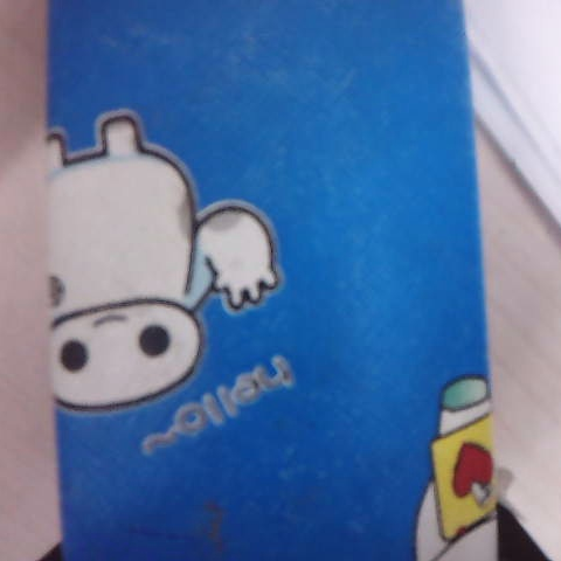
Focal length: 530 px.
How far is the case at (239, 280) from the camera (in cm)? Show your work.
Real span ≈ 6.1 cm
Edges: (48, 282), (483, 278)
Apparent span = √((483 − 48)² + (282 − 278)²) = 435 px
Distance = focal length × real span / apparent span = 530 × 6.1 / 435 = 7.4 cm
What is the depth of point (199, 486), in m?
0.07
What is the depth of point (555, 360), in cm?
12.3
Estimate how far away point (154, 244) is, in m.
0.07
